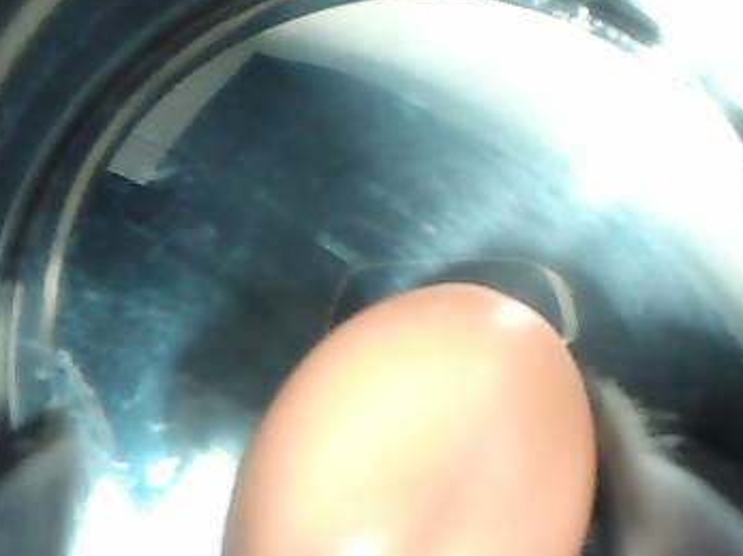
what's the side-to-side gap from the fingers to the brown egg

Right by 0.7 cm.

